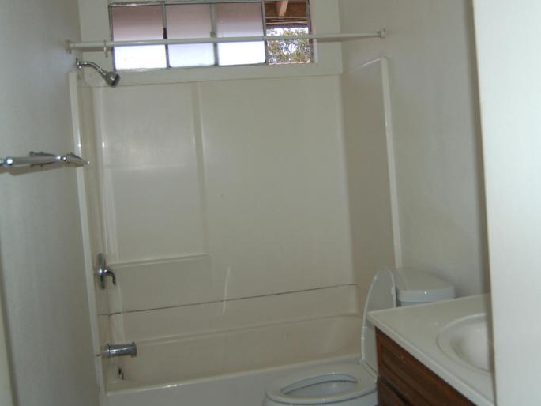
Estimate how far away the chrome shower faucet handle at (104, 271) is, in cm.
313.2
